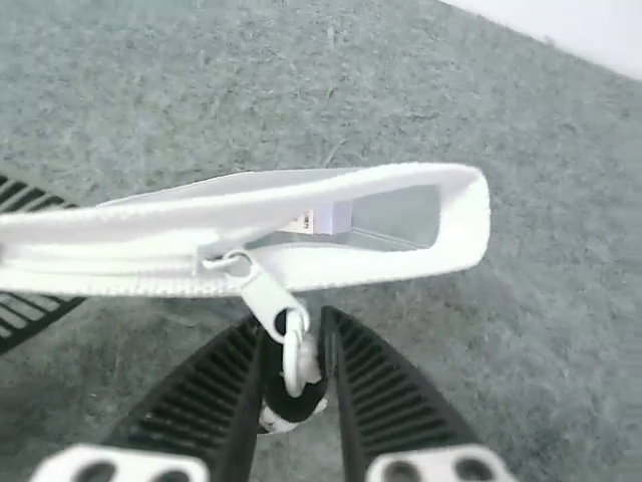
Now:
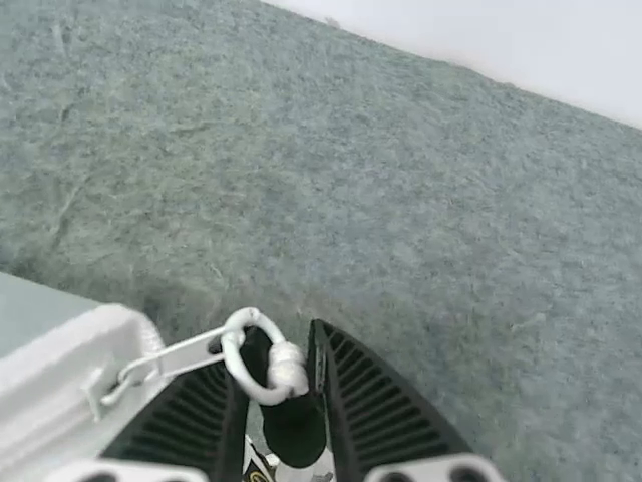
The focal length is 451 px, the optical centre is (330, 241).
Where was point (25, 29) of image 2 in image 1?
[306, 29]
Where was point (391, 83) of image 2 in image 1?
[599, 100]
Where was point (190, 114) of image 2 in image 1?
[421, 105]
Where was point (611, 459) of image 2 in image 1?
out of view
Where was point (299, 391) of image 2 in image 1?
moved
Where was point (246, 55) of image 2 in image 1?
[471, 64]
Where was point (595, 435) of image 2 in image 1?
out of view
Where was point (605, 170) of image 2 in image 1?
out of view
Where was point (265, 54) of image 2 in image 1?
[487, 64]
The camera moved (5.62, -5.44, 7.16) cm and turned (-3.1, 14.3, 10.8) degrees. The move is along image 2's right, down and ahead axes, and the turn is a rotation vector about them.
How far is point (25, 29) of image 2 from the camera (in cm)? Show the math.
Match in image 1: (306, 29)
Lens distortion: small
Without the rotation = (306, 29) rotated by (3.1, -14.3, -10.8) degrees = (141, 5)
Disparity in x = 141 - 25 = 116 px
Pixels from centre = 141 - 330 = -189 px
Depth = (focal length * move right - pixels from centre * move ahead) / disparity = (451 * 5.62 - (-189) * 7.16) / 116 = (2534.62 - (-1353.24)) / 116 = 3887.86 / 116 = 33.5 cm
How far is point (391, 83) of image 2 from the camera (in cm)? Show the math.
Match in image 1: (599, 100)
Lens distortion: small
Without the rotation = (599, 100) rotated by (3.1, -14.3, -10.8) degrees = (438, 54)
Disparity in x = 438 - 391 = 47 px
Pixels from centre = 438 - 330 = 108 px
Depth = (focal length * move right - pixels from centre * move ahead) / disparity = (451 * 5.62 - 108 * 7.16) / 47 = (2534.62 - 773.28) / 47 = 1761.34 / 47 = 37.5 cm
